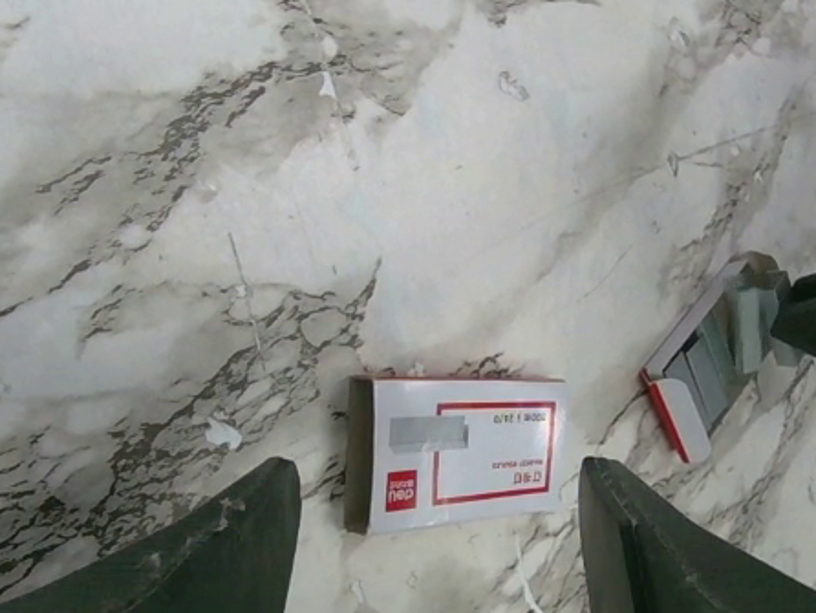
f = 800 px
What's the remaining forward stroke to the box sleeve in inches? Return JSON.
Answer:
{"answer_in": 1.5}
